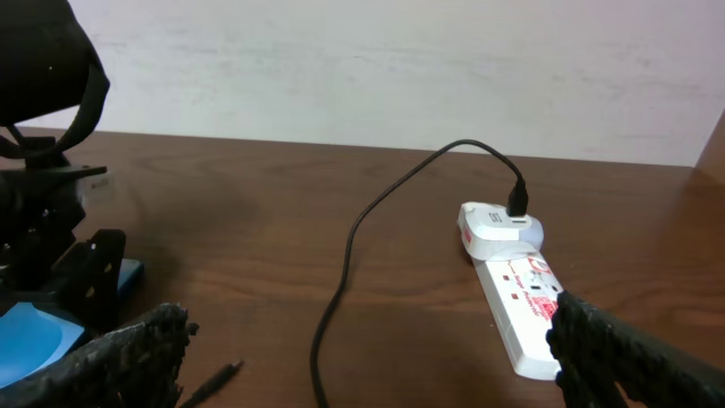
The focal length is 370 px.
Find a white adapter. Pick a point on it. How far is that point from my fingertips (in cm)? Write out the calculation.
Where the fingertips would meet: at (358, 337), depth ≈ 9.5 cm
White adapter: at (502, 238), depth ≈ 34.0 cm
Forward = object depth − fingertip depth = 34.0 − 9.5 = 24.5 cm
Right of the fingertips ≈ 13.3 cm
Down from the fingertips ≈ -0.1 cm
Straight-line distance = √(forward² + right² + down²) = √(24.5² + 13.3² + (-0.1)²) = 27.9 cm
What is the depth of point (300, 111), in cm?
59.5
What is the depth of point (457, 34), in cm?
53.1
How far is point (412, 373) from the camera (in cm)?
26.2
